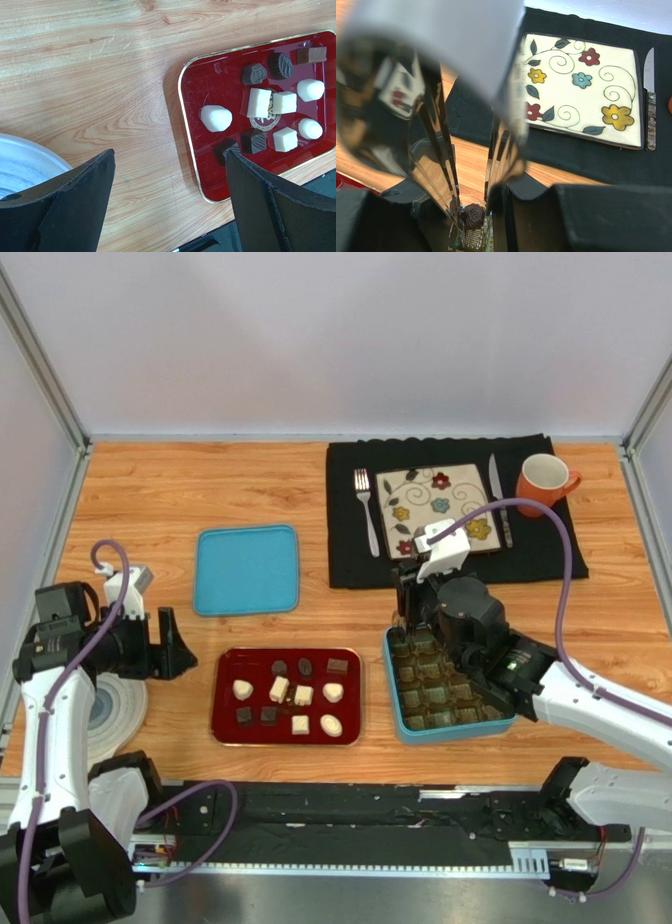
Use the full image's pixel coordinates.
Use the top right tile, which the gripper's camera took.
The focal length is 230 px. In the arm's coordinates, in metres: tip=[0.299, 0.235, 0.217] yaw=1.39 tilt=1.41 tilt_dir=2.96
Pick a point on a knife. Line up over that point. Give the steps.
Knife: pixel (650, 99)
Spot straight below the gripper: (475, 205)
Error right in the picture ≈ 0.302 m
Error up in the picture ≈ 0.167 m
Picture right, in the arm's axes = (cos(yaw), sin(yaw)) = (cos(1.39), sin(1.39)) = (0.180, 0.984)
Picture up, in the arm's axes = (-sin(yaw), cos(yaw)) = (-0.984, 0.180)
Move = error right · picture right + error up · picture up = 0.302 · (0.180, 0.984) + 0.167 · (-0.984, 0.180) = (-0.110, 0.327) m
Target = tip + move = (0.299, 0.235) + (-0.110, 0.327) = (0.189, 0.562) m
Distance to move = √((-0.110)² + 0.327²) = 0.345 m
Lined up before the move (within 0.02 m)? 0.345 ≥ 0.02, so no
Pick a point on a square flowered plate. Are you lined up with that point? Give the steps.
Square flowered plate: pixel (581, 84)
Spot straight below the gripper: (475, 205)
Error right in the picture ≈ 0.191 m
Error up in the picture ≈ 0.202 m
Picture right, in the arm's axes = (cos(yaw), sin(yaw)) = (cos(1.39), sin(1.39)) = (0.180, 0.984)
Picture up, in the arm's axes = (-sin(yaw), cos(yaw)) = (-0.984, 0.180)
Move = error right · picture right + error up · picture up = 0.191 · (0.180, 0.984) + 0.202 · (-0.984, 0.180) = (-0.164, 0.224) m
Target = tip + move = (0.299, 0.235) + (-0.164, 0.224) = (0.135, 0.459) m
Distance to move = √((-0.164)² + 0.224²) = 0.278 m
Lined up (within 0.02 m)? 0.278 ≥ 0.02, so no
